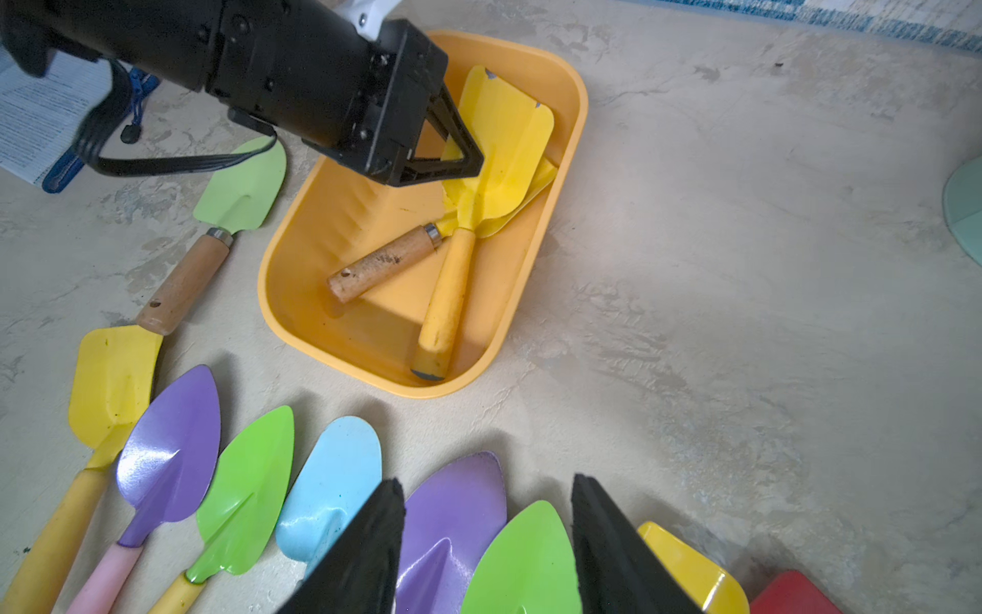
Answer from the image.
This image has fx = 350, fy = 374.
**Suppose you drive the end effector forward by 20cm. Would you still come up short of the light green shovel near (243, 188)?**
Yes

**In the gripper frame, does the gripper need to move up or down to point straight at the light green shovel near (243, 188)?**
Up

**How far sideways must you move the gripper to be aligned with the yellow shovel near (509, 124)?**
Right: 1.6cm

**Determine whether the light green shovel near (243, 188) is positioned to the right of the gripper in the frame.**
No

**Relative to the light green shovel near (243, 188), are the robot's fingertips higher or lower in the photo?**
Lower

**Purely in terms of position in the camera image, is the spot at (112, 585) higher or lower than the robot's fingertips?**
Lower

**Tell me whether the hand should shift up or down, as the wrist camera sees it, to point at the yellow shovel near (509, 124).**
Up

